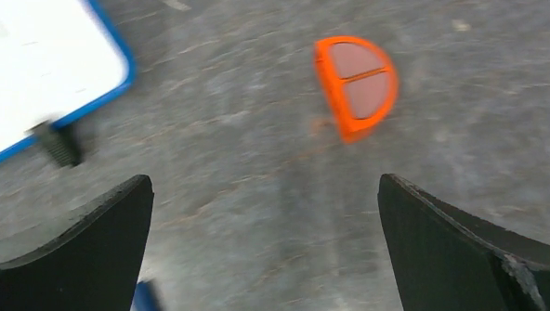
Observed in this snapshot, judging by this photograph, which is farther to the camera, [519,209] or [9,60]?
[519,209]

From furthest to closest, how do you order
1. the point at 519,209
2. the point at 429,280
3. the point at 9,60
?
the point at 519,209, the point at 9,60, the point at 429,280

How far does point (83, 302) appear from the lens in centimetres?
9.4

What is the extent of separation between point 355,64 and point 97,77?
163mm

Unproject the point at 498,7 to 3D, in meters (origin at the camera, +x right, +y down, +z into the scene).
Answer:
(0.160, -0.106, 0.282)

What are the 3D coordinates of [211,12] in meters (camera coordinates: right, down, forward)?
(-0.048, -0.108, 0.295)

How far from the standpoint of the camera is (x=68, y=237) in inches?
3.46

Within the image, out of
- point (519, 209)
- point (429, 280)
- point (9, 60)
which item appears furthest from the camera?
point (519, 209)

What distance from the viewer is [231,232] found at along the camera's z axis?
10.19 inches

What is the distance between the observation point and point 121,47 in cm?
24.9

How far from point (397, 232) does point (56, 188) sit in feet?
0.773

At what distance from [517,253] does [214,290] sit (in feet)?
0.669

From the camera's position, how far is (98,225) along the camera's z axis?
0.329 ft

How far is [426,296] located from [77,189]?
239 mm

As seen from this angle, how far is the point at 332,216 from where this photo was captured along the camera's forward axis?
25.7 centimetres

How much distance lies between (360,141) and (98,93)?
0.572ft

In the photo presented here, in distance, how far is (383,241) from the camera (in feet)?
0.827

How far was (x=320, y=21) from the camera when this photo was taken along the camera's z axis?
28.8cm

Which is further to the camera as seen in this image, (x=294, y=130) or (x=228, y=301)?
(x=294, y=130)

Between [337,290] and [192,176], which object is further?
[192,176]

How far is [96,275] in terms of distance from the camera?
0.327ft

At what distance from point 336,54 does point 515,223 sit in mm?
152

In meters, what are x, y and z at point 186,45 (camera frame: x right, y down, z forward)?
(-0.065, -0.082, 0.291)
